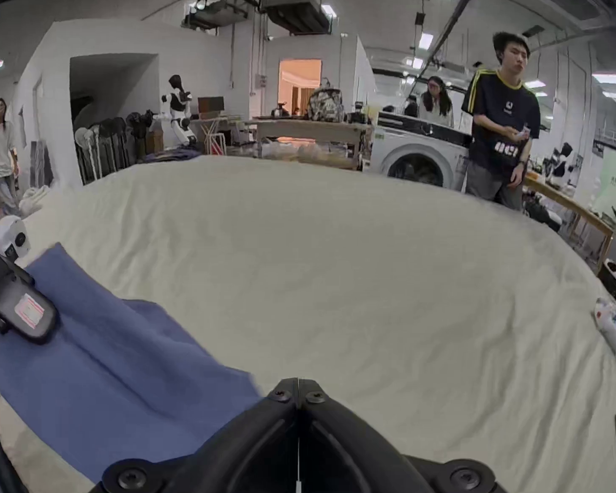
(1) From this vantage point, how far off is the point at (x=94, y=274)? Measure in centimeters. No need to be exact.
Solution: Approx. 28 cm
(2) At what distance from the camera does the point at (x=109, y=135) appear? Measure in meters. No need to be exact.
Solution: Approx. 2.99 m
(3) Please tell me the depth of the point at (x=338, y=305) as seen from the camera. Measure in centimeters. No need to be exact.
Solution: Approx. 28 cm
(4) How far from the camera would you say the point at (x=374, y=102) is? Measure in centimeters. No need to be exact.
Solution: Approx. 684 cm
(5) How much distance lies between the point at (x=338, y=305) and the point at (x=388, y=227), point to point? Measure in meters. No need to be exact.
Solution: Approx. 0.25 m
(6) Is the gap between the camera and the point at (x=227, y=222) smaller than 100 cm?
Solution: Yes
